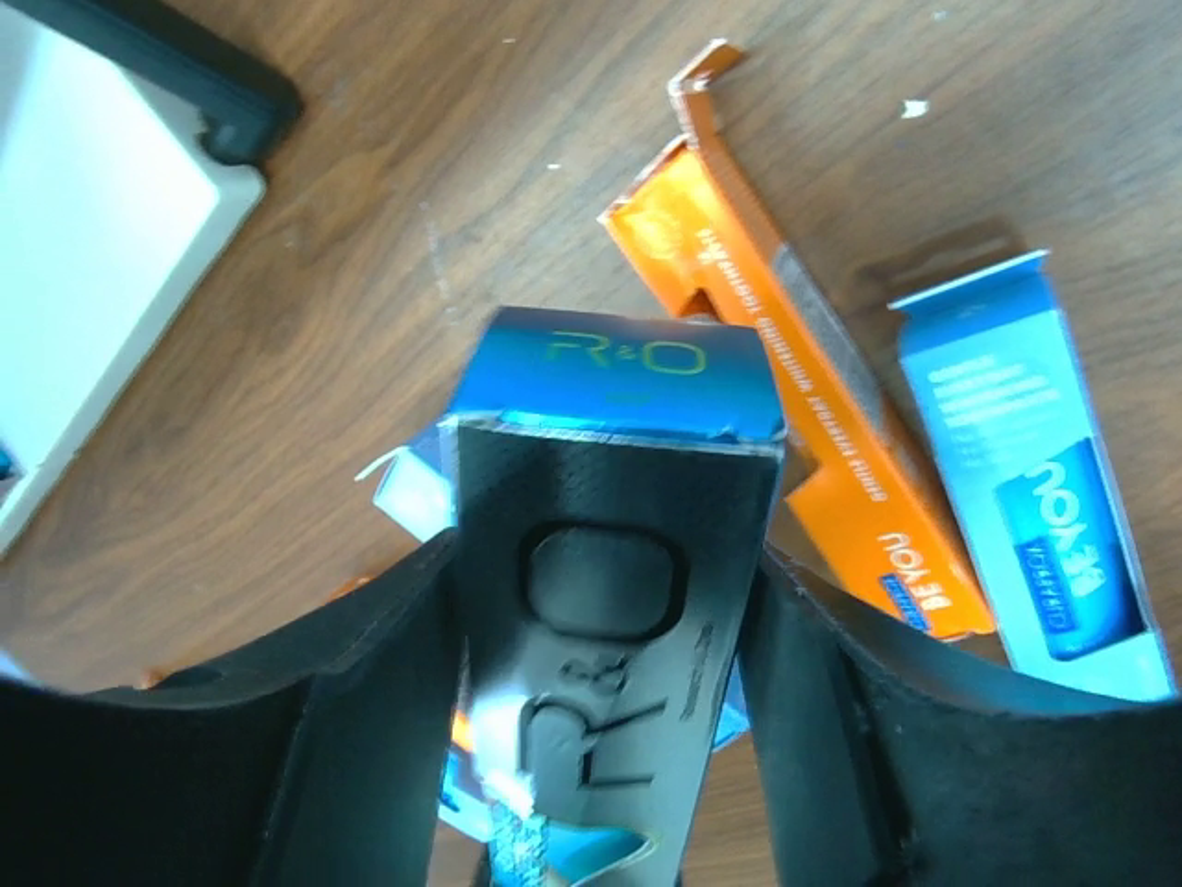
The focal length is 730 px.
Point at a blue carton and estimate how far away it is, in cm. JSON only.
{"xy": [987, 352], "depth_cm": 17.6}
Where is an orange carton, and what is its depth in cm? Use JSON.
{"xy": [691, 226], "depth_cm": 18.2}
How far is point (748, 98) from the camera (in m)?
0.199
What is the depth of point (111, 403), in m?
0.358
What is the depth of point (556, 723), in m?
0.128
